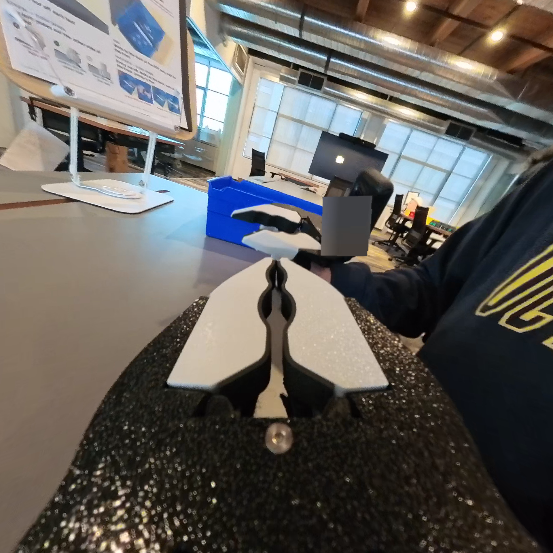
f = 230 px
### the depth at point (367, 351)? Answer in a sentence.
The range from the camera to point (367, 351) is 7 cm.

### Is point (399, 92) farther from the camera than point (129, 176)? Answer yes or no.
yes

### distance from camera to point (2, 147)? Answer in a sentence.
The camera is separated from point (2, 147) by 295 cm.

### Find the distance between point (338, 66) and the camera. Answer in a sentence.
The camera is separated from point (338, 66) by 411 cm.

### Where along the depth axis is point (123, 95), counting from the camera? Answer in a sentence.
As far as I can tell, point (123, 95) is 43 cm from the camera.

### Is the camera more than 66 cm away from point (63, 188)? Answer yes or no.
no

### Please give distance of point (129, 176) from point (63, 188). Answer in a sentence.
The segment joining point (129, 176) and point (63, 188) has a length of 30 cm.

